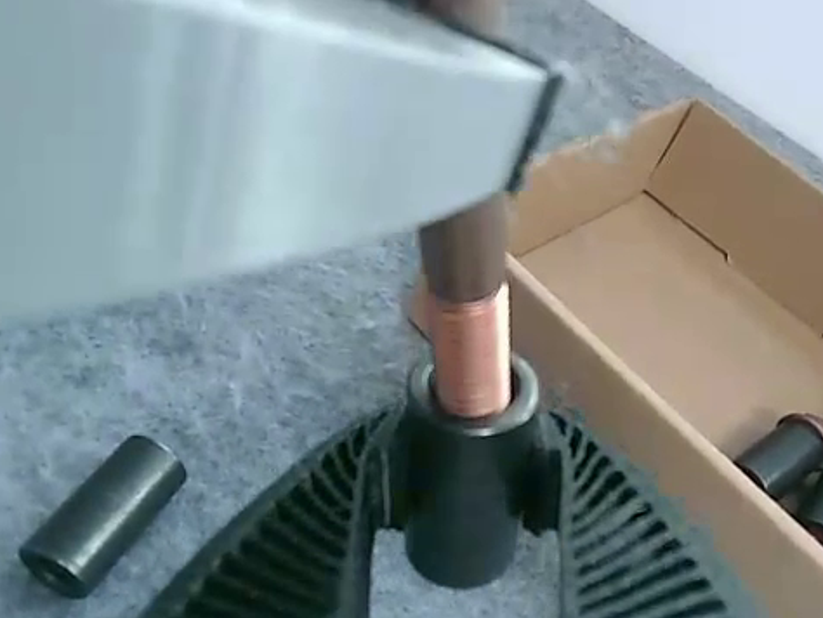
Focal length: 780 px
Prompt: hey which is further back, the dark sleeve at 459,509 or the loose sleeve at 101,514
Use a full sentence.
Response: Comparing the dark sleeve at 459,509 with the loose sleeve at 101,514, the object at greater depth is the loose sleeve.

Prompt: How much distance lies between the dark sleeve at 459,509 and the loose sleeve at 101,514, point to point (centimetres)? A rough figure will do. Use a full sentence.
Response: The vector from the dark sleeve at 459,509 to the loose sleeve at 101,514 has a length of 11 cm.

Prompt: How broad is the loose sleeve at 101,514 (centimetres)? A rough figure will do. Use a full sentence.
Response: To fit around the loose sleeve at 101,514, the fingers should spread 2 cm.

